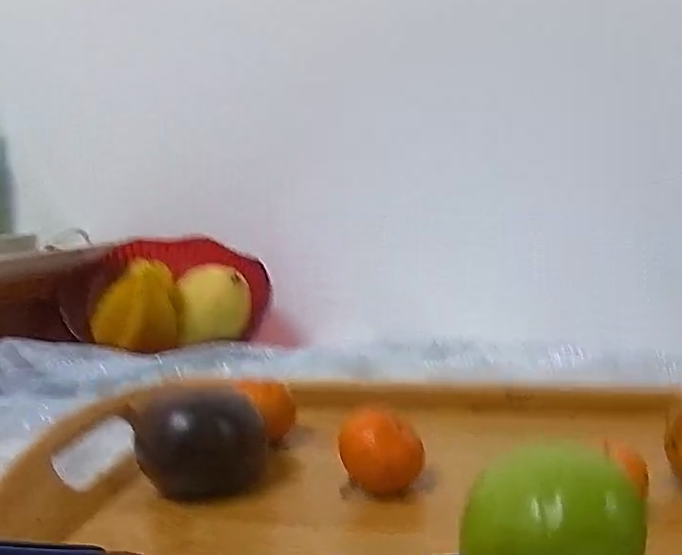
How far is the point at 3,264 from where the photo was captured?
0.64 metres

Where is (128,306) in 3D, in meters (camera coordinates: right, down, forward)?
(-0.188, 0.021, 0.615)

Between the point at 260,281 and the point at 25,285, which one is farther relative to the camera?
the point at 260,281

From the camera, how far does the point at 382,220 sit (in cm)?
78.6

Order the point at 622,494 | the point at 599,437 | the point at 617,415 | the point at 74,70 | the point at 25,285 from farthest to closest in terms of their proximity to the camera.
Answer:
the point at 74,70, the point at 25,285, the point at 617,415, the point at 599,437, the point at 622,494

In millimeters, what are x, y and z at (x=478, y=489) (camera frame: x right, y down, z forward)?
(41, 63, 205)

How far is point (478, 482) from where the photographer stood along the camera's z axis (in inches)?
8.18

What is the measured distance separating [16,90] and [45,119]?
0.07m

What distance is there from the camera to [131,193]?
86.7cm

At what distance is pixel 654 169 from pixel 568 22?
0.18 metres

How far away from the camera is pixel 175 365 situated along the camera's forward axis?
1.818ft

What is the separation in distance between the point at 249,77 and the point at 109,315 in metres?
0.34

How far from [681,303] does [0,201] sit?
0.88 metres

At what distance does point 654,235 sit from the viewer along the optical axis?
0.71 metres

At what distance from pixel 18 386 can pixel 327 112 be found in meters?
0.44

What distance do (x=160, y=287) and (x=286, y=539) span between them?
1.266ft

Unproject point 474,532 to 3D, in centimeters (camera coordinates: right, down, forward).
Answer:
(3.8, 7.3, 19.5)

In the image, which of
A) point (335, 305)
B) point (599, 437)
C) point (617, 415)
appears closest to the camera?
point (599, 437)

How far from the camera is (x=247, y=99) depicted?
816 millimetres

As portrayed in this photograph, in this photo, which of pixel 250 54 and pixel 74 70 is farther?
pixel 74 70

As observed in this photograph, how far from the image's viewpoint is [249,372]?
56.7cm

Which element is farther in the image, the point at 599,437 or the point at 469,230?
the point at 469,230

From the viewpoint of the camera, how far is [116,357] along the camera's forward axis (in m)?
0.56
